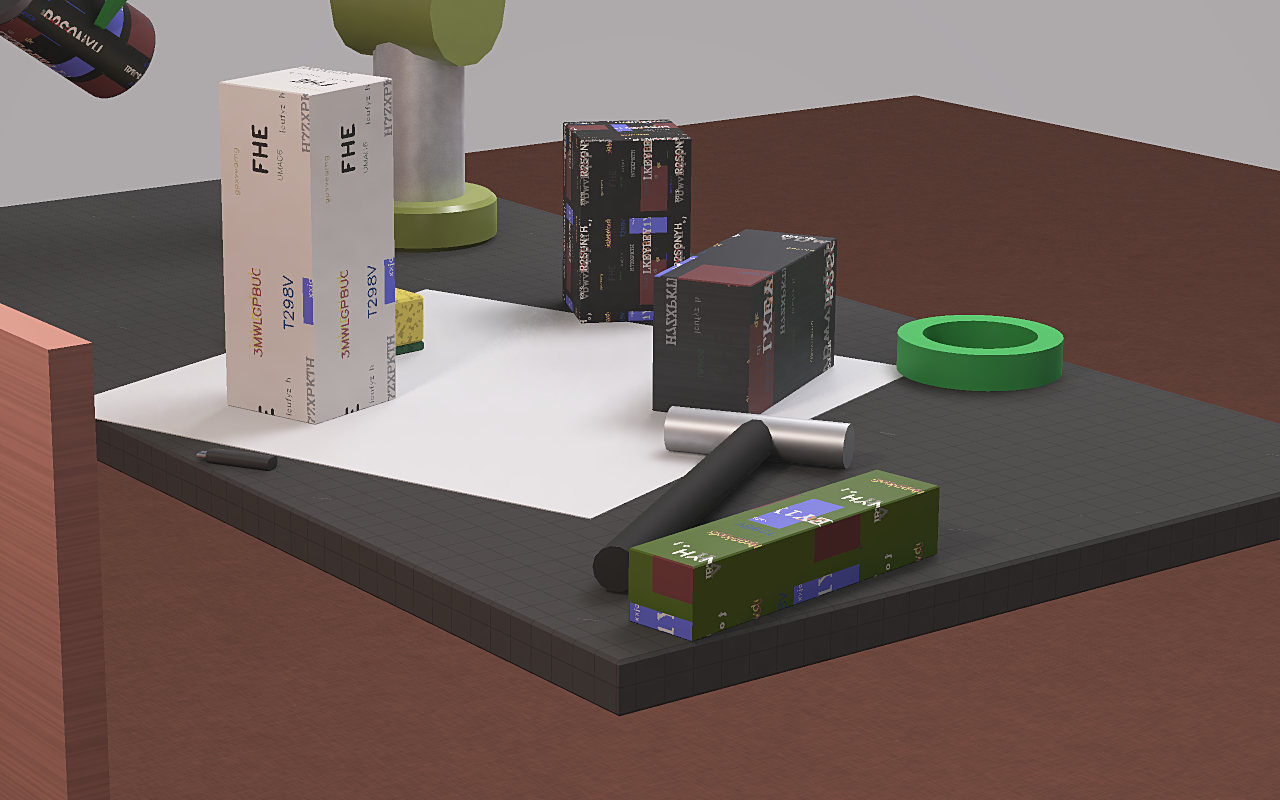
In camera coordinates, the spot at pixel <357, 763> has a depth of 3.66 m.
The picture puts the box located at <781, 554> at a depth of 1.55 m.
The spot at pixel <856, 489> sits 1.63 m from the camera.
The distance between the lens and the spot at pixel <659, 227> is 2.13 m.
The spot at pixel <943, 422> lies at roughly 1.91 m from the camera.
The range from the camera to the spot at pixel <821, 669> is 3.99 m.
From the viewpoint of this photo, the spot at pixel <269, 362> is 1.90 m away.
